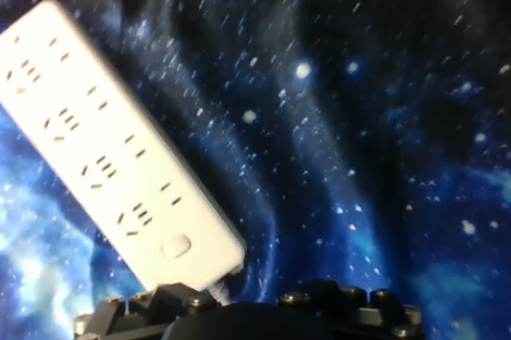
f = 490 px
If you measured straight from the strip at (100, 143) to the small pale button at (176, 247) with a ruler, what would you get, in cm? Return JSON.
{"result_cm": 9.0}

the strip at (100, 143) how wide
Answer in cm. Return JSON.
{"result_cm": 7.7}

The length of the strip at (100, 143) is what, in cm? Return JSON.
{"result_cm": 22.7}

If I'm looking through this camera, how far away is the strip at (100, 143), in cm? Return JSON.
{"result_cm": 34.4}

